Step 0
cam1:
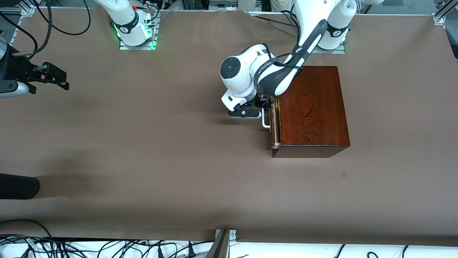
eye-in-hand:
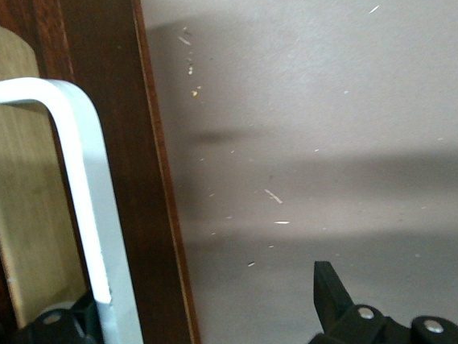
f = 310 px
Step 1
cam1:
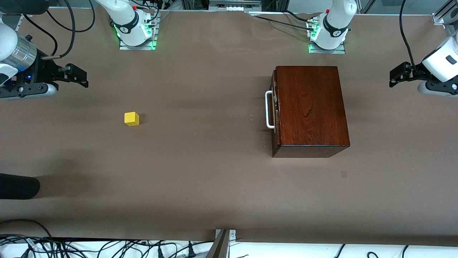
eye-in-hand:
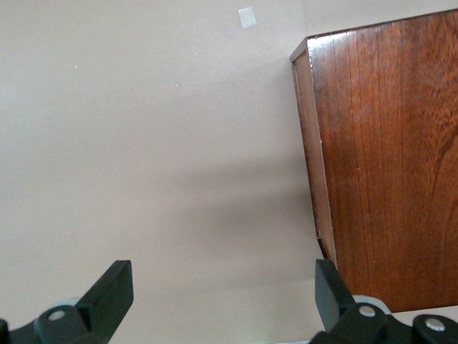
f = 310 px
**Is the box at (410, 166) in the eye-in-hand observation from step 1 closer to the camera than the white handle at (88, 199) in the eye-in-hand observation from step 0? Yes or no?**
no

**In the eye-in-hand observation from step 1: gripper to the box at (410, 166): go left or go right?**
right

